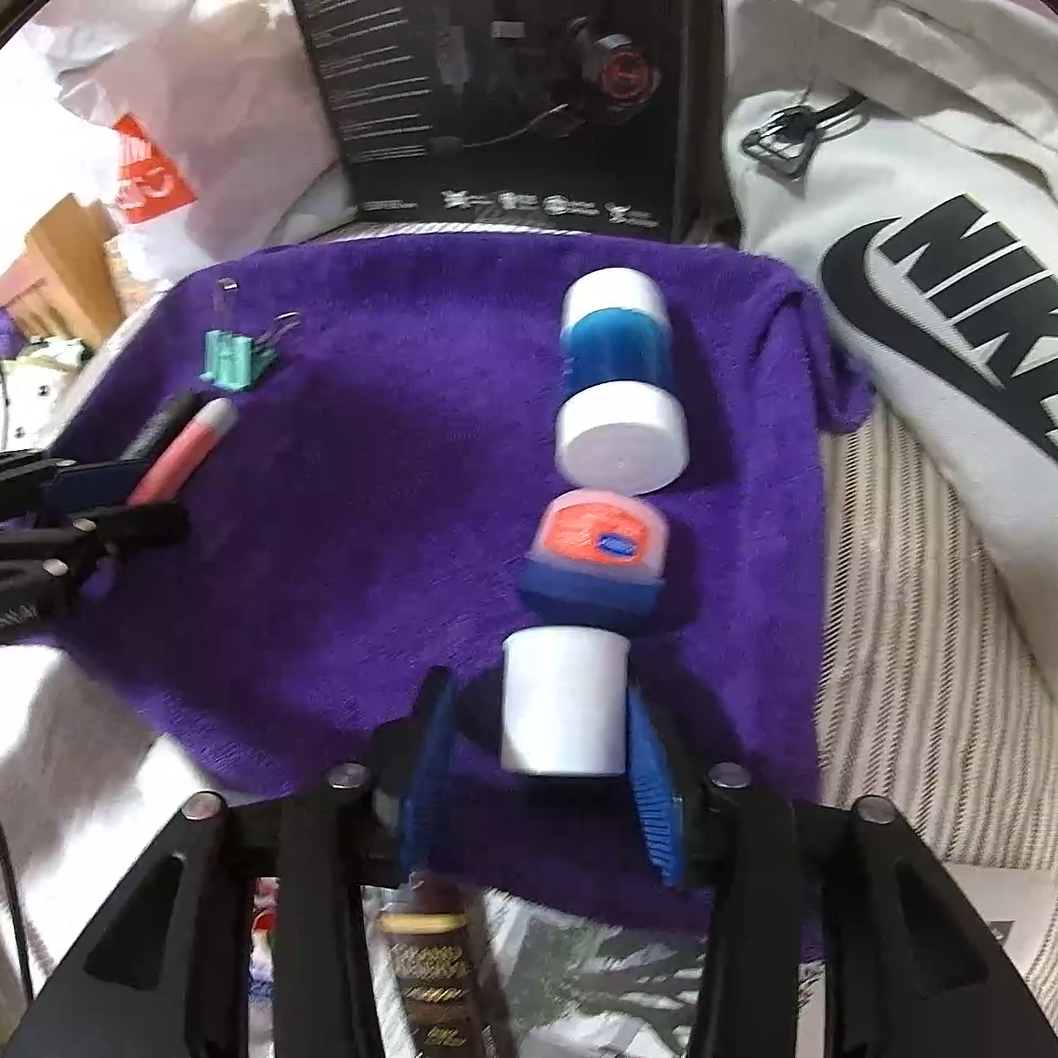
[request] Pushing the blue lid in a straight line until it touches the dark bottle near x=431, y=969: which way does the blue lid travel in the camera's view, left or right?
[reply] left
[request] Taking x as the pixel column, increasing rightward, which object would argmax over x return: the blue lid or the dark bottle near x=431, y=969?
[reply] the blue lid
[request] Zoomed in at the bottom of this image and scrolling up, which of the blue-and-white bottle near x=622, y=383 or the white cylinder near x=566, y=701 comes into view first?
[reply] the white cylinder
